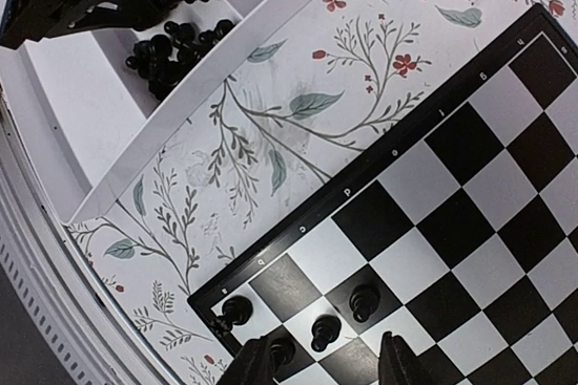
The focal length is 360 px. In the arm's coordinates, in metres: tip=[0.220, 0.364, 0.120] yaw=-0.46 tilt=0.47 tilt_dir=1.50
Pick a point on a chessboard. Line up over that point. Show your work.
Chessboard: pixel (486, 225)
Spot straight below the gripper: (356, 266)
Error right in the image ≈ 0.069 m
Error up in the image ≈ 0.021 m
Image right, in the arm's axes = (cos(yaw), sin(yaw)) = (cos(-0.46), sin(-0.46)) = (0.896, -0.444)
Image up, in the arm's axes = (-sin(yaw), cos(yaw)) = (0.444, 0.896)
Move = error right · image right + error up · image up = 0.069 · (0.896, -0.444) + 0.021 · (0.444, 0.896) = (0.071, -0.012) m
Target = tip + move = (0.220, 0.364) + (0.071, -0.012) = (0.291, 0.352) m
Length of the move = √(0.071² + (-0.012)²) = 0.072 m
Already lined up (within 0.02 m)? 0.072 ≥ 0.02, so no
